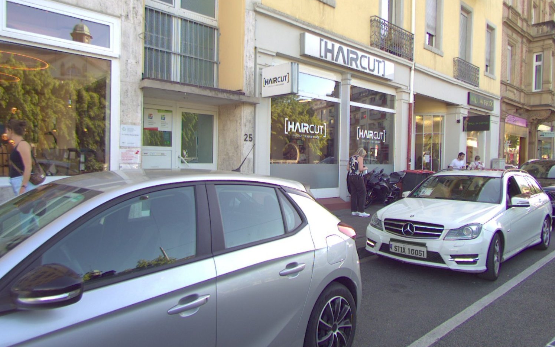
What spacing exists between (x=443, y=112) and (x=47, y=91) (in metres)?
14.5

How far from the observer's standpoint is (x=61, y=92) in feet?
29.7

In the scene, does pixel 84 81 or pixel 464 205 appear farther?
pixel 84 81

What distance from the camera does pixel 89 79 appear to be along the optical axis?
23.9 ft

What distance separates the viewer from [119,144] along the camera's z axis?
595cm

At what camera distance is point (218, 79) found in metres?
8.16

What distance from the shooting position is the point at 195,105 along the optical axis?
25.7 ft

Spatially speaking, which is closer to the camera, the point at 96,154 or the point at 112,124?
the point at 112,124

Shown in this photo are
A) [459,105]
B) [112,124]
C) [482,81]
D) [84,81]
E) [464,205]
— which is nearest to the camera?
[464,205]

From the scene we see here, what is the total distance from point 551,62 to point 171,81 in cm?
2295

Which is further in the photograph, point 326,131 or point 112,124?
point 326,131

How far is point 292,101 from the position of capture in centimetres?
1589

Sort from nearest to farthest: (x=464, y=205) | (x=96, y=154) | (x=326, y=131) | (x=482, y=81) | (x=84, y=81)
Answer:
(x=464, y=205), (x=96, y=154), (x=84, y=81), (x=326, y=131), (x=482, y=81)

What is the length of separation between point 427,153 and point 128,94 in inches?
516

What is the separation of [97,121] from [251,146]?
3.08 meters

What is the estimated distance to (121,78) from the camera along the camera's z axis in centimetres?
588

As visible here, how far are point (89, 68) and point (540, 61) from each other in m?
24.0

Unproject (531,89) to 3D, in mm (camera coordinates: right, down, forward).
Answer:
(14465, -4638, 21560)

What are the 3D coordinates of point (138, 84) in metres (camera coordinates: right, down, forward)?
(-2.35, -1.44, 6.07)

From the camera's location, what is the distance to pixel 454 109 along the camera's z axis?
51.1 ft

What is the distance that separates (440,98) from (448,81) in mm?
1164

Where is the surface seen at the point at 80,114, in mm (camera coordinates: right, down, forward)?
(-4305, -1235, 7814)

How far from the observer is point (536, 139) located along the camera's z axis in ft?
75.8
